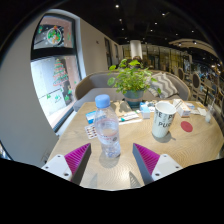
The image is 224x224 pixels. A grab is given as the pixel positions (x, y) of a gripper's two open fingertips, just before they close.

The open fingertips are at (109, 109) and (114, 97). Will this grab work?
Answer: No

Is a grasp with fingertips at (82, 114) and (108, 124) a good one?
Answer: No

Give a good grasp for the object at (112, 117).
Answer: [[92, 113], [116, 109]]

